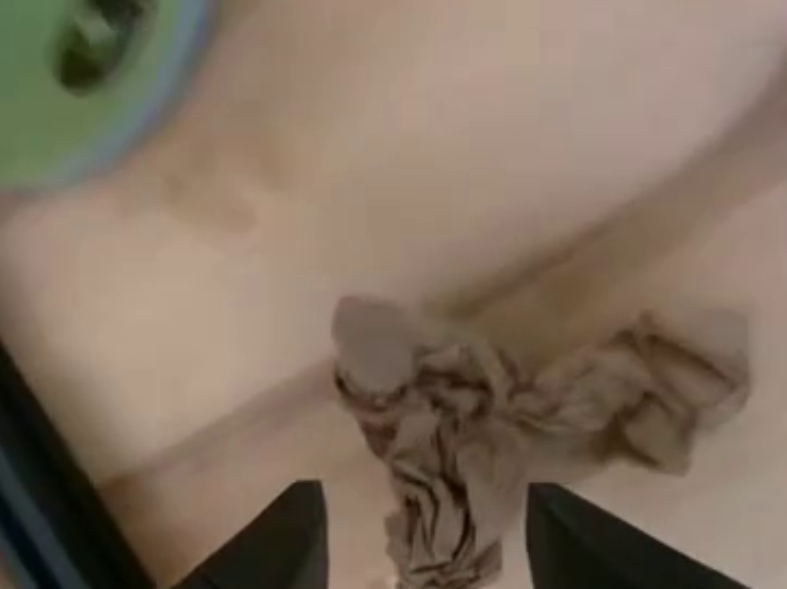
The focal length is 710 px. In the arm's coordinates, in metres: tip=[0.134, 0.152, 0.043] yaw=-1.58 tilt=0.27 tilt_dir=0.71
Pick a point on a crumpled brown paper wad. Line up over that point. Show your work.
Crumpled brown paper wad: pixel (507, 433)
Where the gripper would land: (450, 473)
Gap right in the image: about 0.011 m
Gap up in the image: about 0.007 m
Image right, in the arm's axes = (cos(yaw), sin(yaw)) = (cos(-1.58), sin(-1.58)) = (-0.009, -1.000)
Image up, in the arm's axes = (-sin(yaw), cos(yaw)) = (1.000, -0.009)
Move = gap right * image right + gap up * image up = 0.011 * (-0.009, -1.000) + 0.007 * (1.000, -0.009) = (0.007, -0.011) m
New position = tip + move = (0.134, 0.152) + (0.007, -0.011) = (0.141, 0.141) m
Length of the move = sqrt(0.007^2 + (-0.011)^2) = 0.013 m
Lined up already (within 0.02 m)? 0.013 < 0.02, so yes
